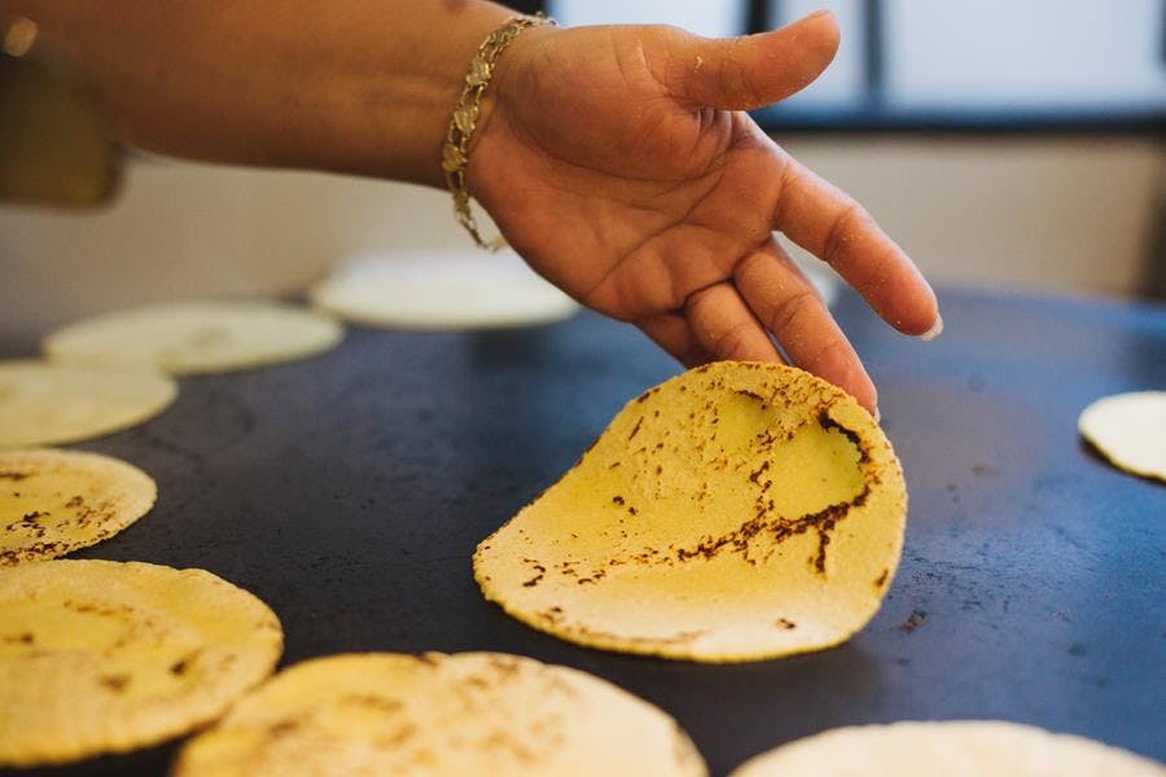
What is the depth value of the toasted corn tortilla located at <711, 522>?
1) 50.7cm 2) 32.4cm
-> 1
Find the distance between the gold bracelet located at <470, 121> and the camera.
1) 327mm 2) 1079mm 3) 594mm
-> 3
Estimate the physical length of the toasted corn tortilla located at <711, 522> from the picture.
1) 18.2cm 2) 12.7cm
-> 2
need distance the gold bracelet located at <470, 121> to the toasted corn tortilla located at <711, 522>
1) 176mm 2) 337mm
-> 1
